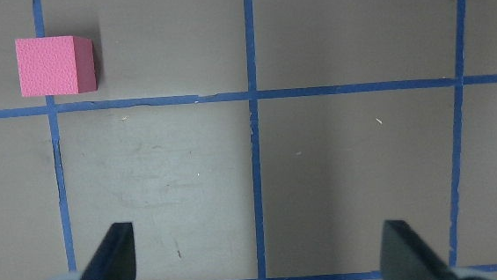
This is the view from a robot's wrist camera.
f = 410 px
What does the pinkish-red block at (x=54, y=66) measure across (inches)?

Looks like 3.1 in.

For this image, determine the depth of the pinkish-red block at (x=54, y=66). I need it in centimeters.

Estimated at 42.0 cm.

